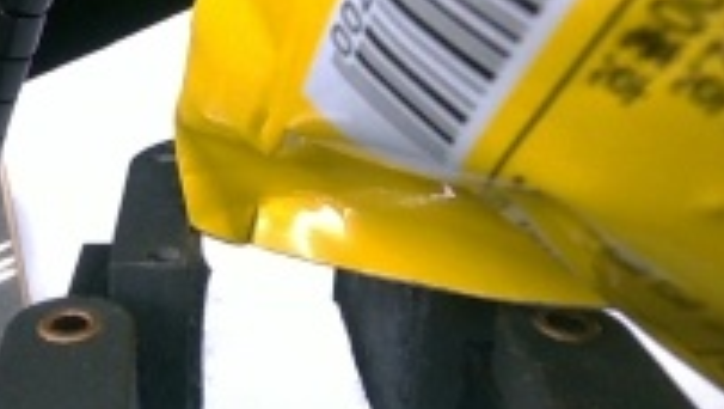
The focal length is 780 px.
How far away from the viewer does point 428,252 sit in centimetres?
6.9

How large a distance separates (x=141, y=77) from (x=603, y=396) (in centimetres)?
31.1

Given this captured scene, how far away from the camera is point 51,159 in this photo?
0.321m

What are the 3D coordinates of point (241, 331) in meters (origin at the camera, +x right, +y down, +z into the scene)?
(-0.039, 0.041, 0.252)

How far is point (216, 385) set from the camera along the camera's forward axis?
240 millimetres

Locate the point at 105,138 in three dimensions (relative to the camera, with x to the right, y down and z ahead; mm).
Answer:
(-111, -29, 324)

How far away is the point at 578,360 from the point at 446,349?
1.5cm

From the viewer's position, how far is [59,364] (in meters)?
0.064

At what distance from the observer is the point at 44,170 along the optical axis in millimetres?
317

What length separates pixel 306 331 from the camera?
9.78 inches

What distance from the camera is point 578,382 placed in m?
0.071

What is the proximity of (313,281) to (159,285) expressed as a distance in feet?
0.606

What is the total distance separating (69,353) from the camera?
65 mm

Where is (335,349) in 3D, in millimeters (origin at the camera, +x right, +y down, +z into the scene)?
(-9, 44, 243)

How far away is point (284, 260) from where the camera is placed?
0.268m
